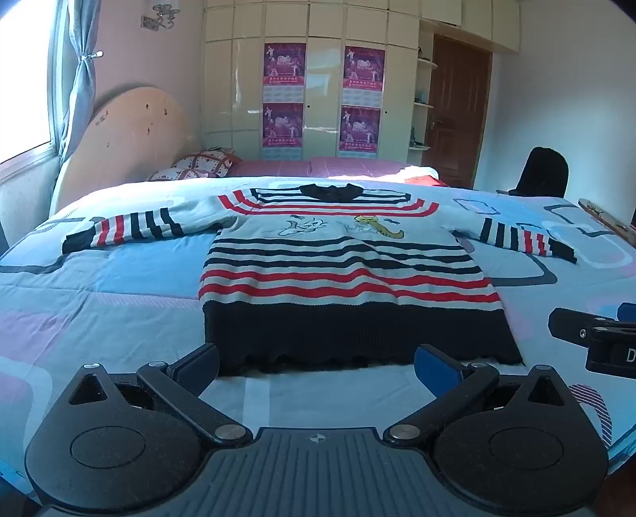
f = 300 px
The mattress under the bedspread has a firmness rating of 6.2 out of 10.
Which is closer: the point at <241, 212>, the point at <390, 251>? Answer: point at <390, 251>
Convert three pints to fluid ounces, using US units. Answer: Three US pints equal 48 US fluid ounces.
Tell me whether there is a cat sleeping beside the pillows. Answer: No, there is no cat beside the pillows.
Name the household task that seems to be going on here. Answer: Folding a sweater
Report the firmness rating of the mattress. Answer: 6.2 out of 10
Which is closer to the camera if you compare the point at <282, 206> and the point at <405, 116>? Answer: point at <282, 206>
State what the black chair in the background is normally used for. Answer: Sitting on
